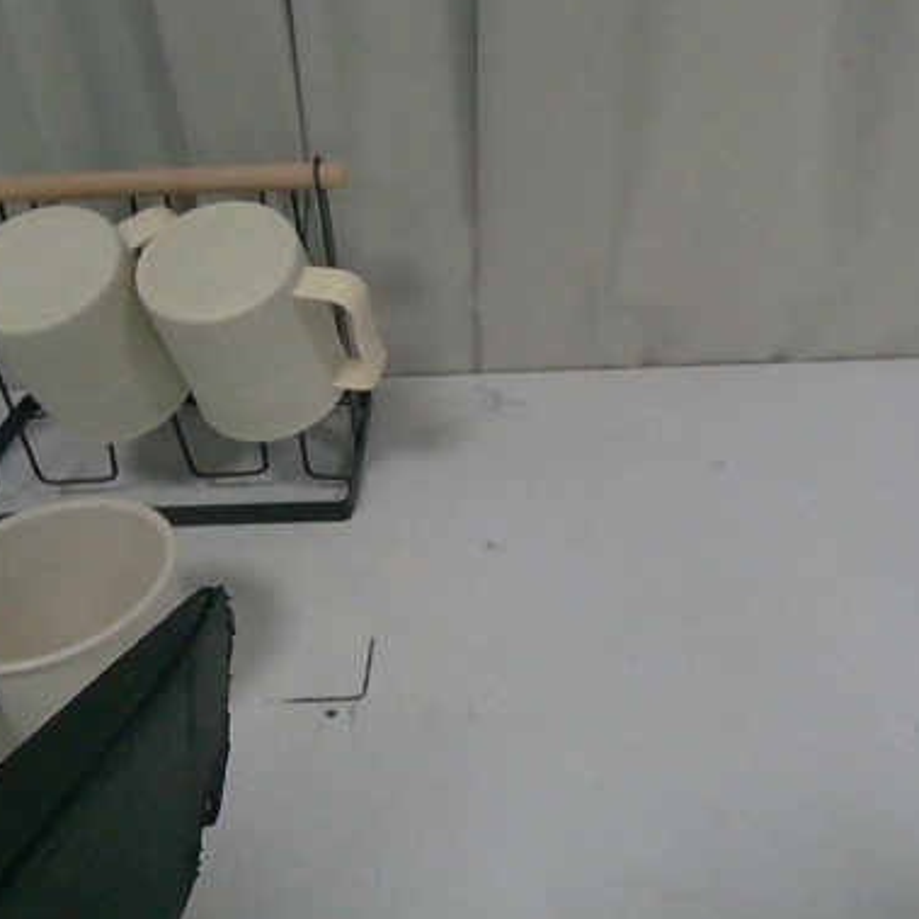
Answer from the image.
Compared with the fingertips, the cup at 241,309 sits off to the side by 12.4 centimetres to the left.
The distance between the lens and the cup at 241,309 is 41.8 centimetres.
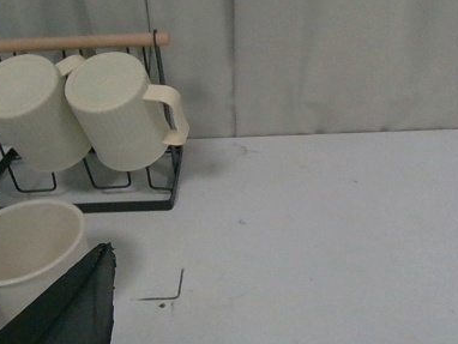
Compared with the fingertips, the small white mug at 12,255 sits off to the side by 20.8 centimetres to the left.
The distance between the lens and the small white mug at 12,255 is 39.6 centimetres.
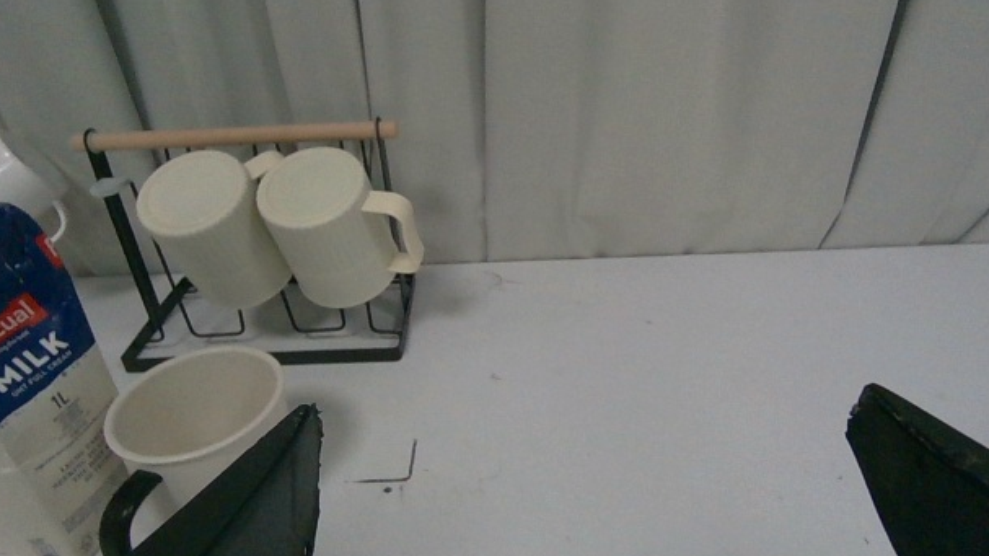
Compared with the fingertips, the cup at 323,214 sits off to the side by 12.9 centimetres to the left.
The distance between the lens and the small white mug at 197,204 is 42.6 centimetres.
